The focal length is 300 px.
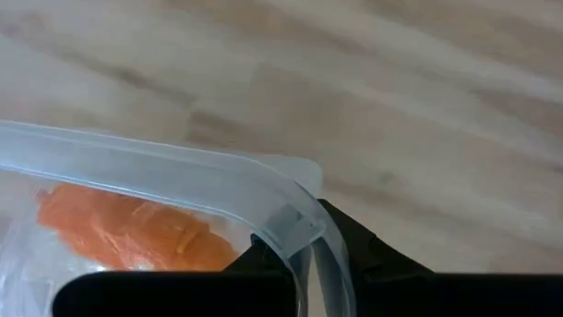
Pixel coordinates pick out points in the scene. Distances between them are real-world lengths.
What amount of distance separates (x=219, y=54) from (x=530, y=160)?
27.1 centimetres

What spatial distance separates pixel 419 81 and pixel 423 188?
0.292 ft

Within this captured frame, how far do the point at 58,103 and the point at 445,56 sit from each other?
1.139 ft

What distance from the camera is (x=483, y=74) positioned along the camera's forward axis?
0.762ft

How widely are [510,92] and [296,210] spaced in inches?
9.14

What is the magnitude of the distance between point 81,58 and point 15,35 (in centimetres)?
6.8

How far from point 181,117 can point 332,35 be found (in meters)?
0.149

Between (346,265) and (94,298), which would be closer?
(94,298)

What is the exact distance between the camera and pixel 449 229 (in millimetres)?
259

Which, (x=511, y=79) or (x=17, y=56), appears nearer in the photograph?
(x=511, y=79)

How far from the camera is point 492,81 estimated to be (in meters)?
0.232

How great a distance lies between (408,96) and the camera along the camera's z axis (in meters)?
0.243

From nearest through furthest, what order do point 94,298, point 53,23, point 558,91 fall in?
point 94,298 < point 558,91 < point 53,23

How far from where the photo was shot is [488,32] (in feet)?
0.743

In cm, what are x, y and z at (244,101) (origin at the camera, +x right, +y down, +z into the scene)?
(-3.3, -5.0, 26.1)

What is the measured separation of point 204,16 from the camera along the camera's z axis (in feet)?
0.824

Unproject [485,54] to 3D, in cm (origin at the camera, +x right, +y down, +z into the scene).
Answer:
(15.8, -8.0, 22.9)

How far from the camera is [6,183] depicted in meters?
0.298

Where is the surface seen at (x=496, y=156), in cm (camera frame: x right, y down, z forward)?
(17.6, -0.1, 24.2)

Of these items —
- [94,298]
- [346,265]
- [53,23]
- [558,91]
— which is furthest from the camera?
[53,23]

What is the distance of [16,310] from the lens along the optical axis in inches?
11.89

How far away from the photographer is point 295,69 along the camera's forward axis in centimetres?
25.0
